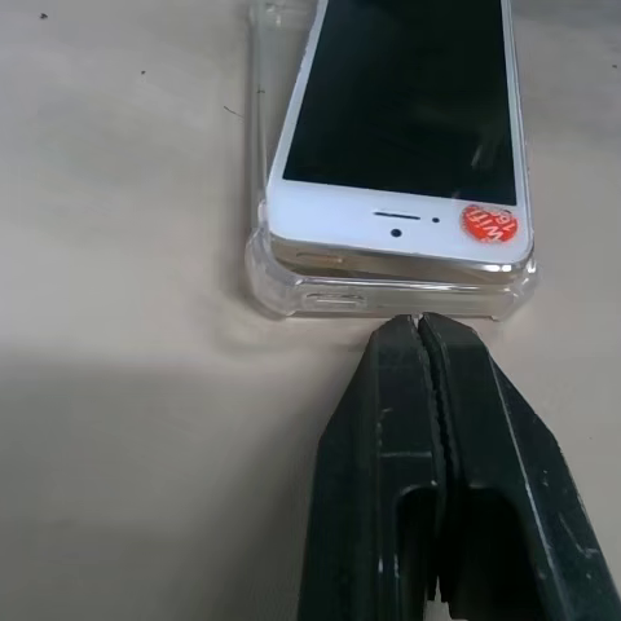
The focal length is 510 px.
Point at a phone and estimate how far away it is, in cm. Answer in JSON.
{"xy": [399, 167], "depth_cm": 11.0}
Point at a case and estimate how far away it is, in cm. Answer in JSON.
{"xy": [286, 290], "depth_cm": 9.7}
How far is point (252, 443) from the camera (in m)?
0.09
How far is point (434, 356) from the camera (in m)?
0.08
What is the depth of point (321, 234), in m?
0.10
